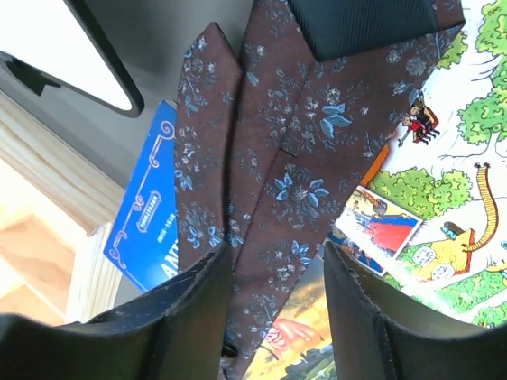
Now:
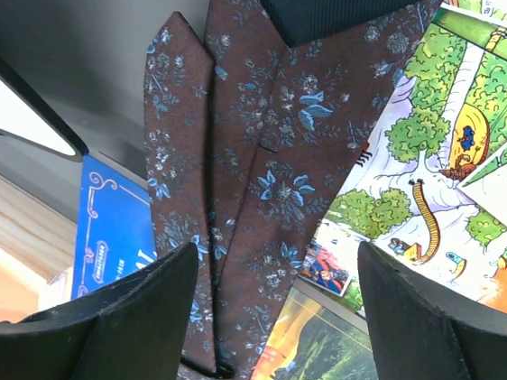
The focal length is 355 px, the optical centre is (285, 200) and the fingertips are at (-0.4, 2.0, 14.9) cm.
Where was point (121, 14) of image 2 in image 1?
out of view
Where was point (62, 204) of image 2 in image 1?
[106, 162]
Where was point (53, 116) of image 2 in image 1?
[119, 66]
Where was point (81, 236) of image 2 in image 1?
[135, 183]
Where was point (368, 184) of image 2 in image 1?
[430, 163]
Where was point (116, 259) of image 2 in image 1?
[167, 213]
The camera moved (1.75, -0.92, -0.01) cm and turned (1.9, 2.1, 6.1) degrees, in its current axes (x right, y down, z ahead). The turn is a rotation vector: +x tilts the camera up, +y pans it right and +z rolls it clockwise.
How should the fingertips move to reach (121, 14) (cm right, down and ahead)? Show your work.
In image 1: out of view, so can't triangulate
Estimated depth ≈ 17.9 cm
Right of the camera ≈ -8.4 cm
Down from the camera ≈ -9.5 cm
Offset = (right, down, depth) - fingertips = (-8.4, -9.5, 17.9) - (-0.4, 2.0, 14.9) = (-8.0, -11.5, 3.0) cm
Would closing now pinch that exact spot? no
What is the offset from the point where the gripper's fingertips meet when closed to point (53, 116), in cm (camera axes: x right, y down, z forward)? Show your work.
In image 1: (119, 66)
Lens distortion: small
With the camera's turn undone = (119, 66) rotated by (-1.9, -2.1, -6.1) degrees = (92, 96)
Parallax in x = 92 - 53 = 39 px
Pixels from centre = 92 - 285 = -193 px
Depth = (focal length * move right - pixels from centre * move ahead) / parallax = (355 * 1.75 - (-193) * (-0.01)) / 39 = (621.25 - 1.93) / 39 = 619.32 / 39 = 15.9 cm
Right of the camera ≈ -10.6 cm
Down from the camera ≈ -3.8 cm
Offset = (right, down, depth) - fingertips = (-10.6, -3.8, 15.9) - (-0.4, 2.0, 14.9) = (-10.2, -5.8, 1.0) cm
Would closing now pinch that exact spot? no
